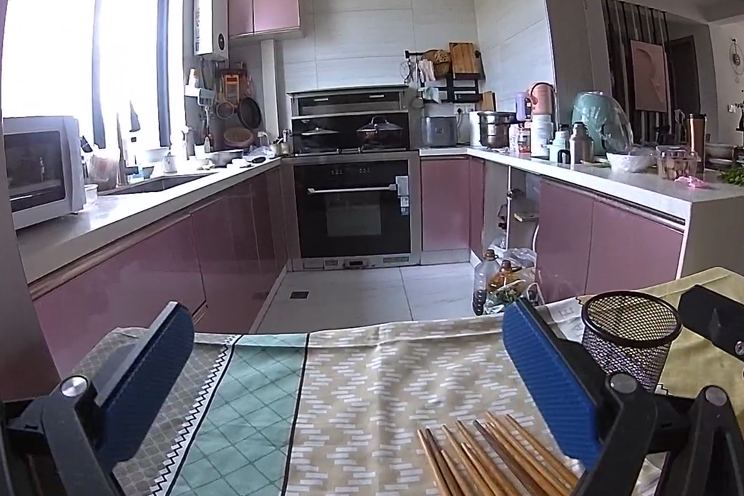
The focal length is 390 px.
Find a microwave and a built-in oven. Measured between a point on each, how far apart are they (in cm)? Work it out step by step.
Microwave: at (44, 164), depth ≈ 69.1 cm
Built-in oven: at (352, 206), depth ≈ 255.1 cm
Difference in the image plane ≈ 75.7 cm
Depth difference = 255.1 − 69.1 = 186.0 cm
Total distance = √(difference in the image plane² + depth difference²) = √(75.7² + 186.0²) = 200.8 cm
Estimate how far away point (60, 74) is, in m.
1.251
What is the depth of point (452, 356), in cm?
37.4
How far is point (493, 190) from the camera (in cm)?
206.8
